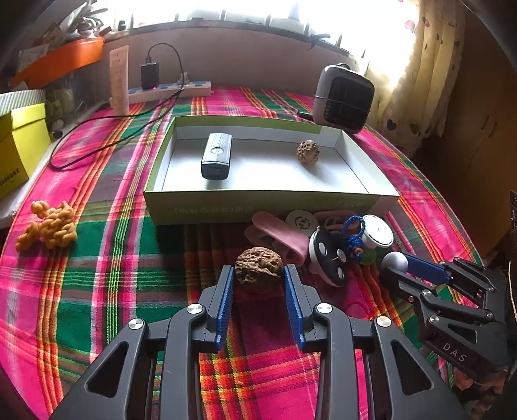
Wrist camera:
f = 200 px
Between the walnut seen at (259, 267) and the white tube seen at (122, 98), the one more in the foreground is the walnut.
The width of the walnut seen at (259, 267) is 0.028 meters.
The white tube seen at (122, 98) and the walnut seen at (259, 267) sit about 0.384 meters from each other.
